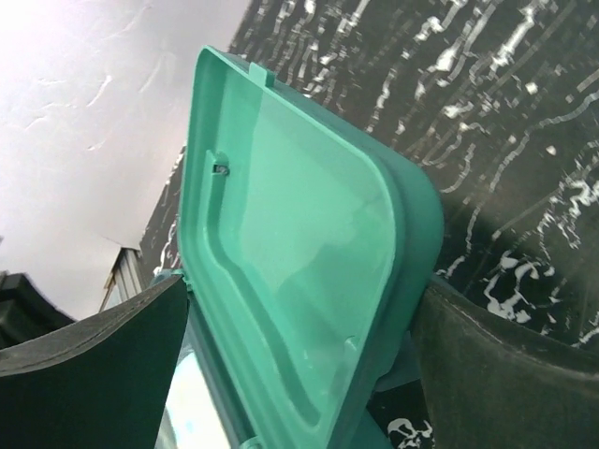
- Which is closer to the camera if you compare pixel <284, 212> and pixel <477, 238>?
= pixel <284, 212>
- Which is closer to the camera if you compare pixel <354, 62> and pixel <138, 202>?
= pixel <354, 62>
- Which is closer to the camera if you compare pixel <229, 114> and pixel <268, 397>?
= pixel <268, 397>
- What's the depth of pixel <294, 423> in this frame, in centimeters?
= 19.0
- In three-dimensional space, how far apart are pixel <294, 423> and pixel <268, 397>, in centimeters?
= 2.3
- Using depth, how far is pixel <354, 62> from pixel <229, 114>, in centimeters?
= 19.7
